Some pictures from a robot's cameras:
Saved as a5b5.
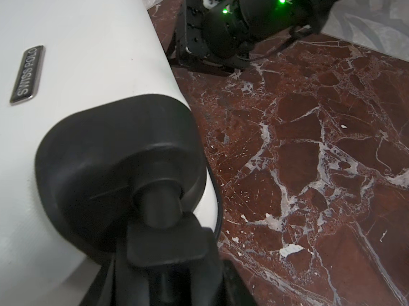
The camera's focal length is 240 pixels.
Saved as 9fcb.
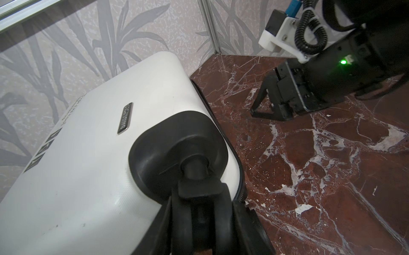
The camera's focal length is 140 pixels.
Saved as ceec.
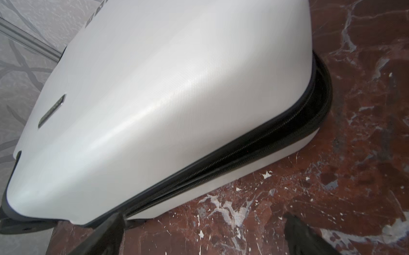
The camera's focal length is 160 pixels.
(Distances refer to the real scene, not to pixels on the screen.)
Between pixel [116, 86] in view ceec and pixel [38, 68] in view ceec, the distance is 30 in.
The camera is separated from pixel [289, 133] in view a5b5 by 15 in.
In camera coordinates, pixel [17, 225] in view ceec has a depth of 7 in.
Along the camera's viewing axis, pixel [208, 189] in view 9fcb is 3 in out.
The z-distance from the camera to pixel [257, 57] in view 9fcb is 22 in.
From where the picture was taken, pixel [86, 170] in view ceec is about 5 in away.
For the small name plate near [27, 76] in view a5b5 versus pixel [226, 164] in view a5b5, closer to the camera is the small name plate near [27, 76] in view a5b5.
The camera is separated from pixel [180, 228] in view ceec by 12 in.
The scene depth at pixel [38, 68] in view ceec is 24 in.
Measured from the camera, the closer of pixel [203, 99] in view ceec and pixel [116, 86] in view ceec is pixel [203, 99] in view ceec.
